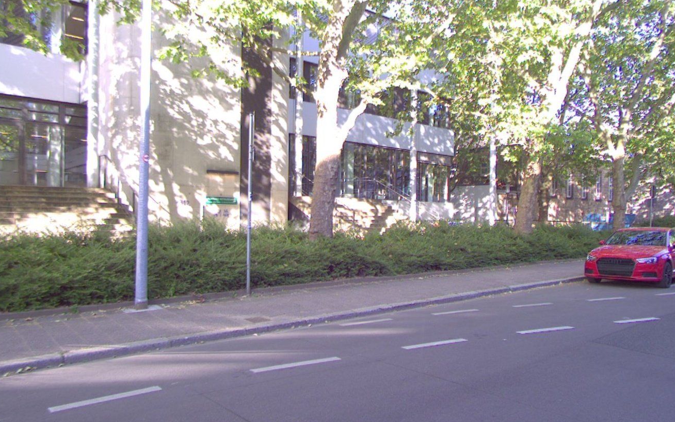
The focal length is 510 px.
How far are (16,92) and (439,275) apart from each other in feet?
52.0

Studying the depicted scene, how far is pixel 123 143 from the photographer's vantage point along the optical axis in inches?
642

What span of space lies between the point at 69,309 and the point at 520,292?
8774 millimetres

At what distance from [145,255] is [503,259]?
10.9m

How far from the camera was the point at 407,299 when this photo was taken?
959 cm

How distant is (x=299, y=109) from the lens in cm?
2146

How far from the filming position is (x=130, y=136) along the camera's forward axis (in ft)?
53.4

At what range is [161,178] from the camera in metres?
16.5

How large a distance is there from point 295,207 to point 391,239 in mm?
8192

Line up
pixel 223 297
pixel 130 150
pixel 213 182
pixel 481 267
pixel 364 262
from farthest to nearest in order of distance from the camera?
1. pixel 213 182
2. pixel 130 150
3. pixel 481 267
4. pixel 364 262
5. pixel 223 297

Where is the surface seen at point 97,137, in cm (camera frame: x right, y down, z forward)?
(-766, -225, 1605)

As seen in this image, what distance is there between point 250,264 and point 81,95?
1355cm

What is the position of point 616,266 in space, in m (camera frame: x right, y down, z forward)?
(6.67, 1.27, 12.52)

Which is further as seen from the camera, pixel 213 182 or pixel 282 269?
pixel 213 182

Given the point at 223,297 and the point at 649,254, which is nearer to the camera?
the point at 223,297

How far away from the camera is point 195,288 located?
873 centimetres

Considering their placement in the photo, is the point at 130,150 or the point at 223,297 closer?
the point at 223,297

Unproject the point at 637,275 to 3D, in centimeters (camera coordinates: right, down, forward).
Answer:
(701, 144, 1225)

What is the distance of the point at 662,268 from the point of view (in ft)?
39.9

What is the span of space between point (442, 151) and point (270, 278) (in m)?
26.3

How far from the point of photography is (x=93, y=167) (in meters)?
16.0

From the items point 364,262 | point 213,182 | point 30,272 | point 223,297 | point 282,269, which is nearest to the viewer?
point 30,272

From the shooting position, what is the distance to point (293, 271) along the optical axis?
1016 cm
